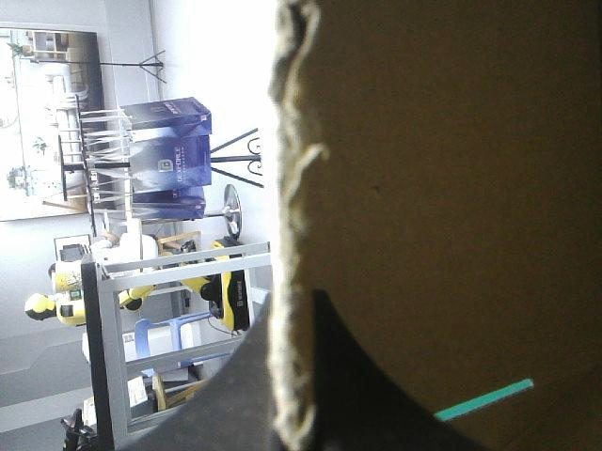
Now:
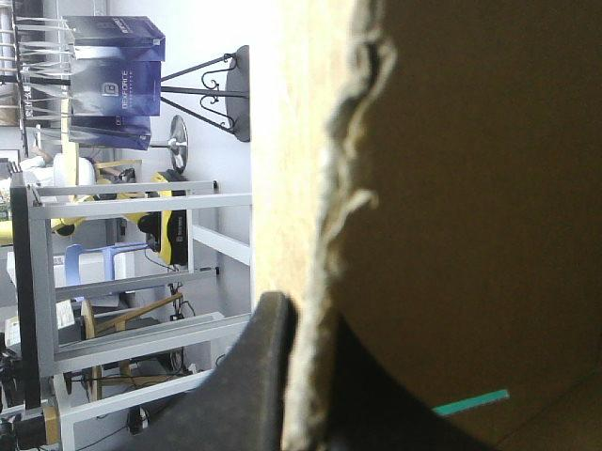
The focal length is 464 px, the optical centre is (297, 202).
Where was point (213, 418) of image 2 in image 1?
on the gripper
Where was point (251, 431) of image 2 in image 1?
on the gripper
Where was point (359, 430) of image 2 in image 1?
on the gripper
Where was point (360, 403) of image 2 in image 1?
on the gripper
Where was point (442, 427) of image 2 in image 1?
on the gripper
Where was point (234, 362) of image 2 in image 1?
on the gripper
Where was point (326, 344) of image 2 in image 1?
on the gripper
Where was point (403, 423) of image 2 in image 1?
on the gripper
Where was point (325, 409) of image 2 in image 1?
on the gripper
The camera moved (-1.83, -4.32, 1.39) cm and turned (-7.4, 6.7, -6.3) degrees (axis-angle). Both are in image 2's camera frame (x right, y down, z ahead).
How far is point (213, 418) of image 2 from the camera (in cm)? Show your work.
Match in image 1: it moves with the camera, so can't triangulate
Estimated depth ≈ 6.5 cm
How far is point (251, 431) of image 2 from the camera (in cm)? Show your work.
Match in image 1: it moves with the camera, so can't triangulate
Estimated depth ≈ 6.2 cm
